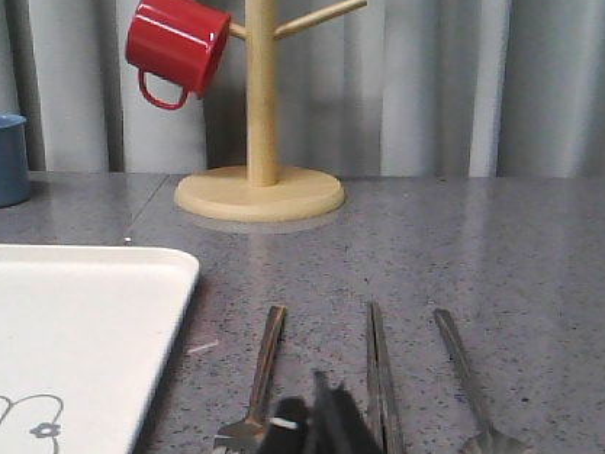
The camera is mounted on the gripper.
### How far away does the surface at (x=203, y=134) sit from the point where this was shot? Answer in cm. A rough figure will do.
From where the picture was taken, the surface at (x=203, y=134) is about 71 cm away.

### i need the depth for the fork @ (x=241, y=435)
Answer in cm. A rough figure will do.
The fork @ (x=241, y=435) has a depth from the camera of 28 cm.

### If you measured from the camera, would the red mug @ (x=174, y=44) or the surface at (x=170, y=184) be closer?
The red mug @ (x=174, y=44) and the surface at (x=170, y=184) differ in depth, and the closer of them is the red mug @ (x=174, y=44).

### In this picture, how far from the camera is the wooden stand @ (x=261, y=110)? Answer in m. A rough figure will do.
The z-distance from the camera to the wooden stand @ (x=261, y=110) is 0.62 m.

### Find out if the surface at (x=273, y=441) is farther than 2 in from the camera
yes

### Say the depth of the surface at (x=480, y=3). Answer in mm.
The surface at (x=480, y=3) has a depth from the camera of 678 mm.

